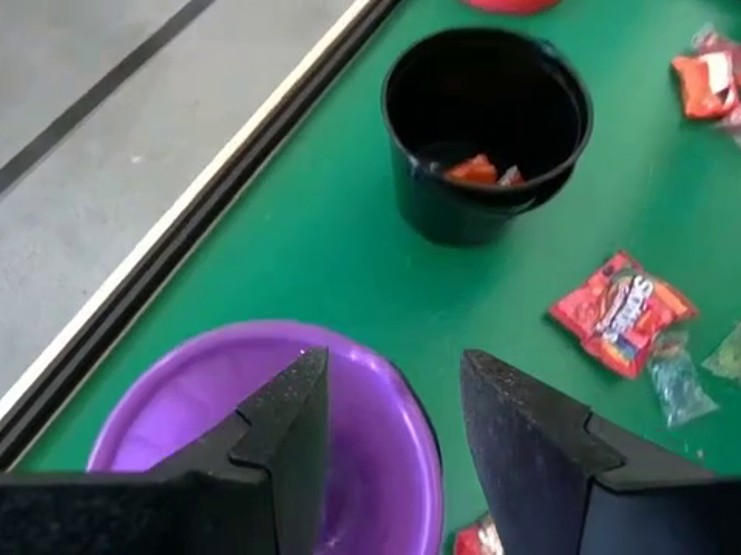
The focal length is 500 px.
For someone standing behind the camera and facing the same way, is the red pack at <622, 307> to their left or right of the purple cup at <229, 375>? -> right
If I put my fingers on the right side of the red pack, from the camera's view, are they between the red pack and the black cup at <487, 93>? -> no
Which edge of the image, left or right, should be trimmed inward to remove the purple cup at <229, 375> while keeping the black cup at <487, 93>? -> left
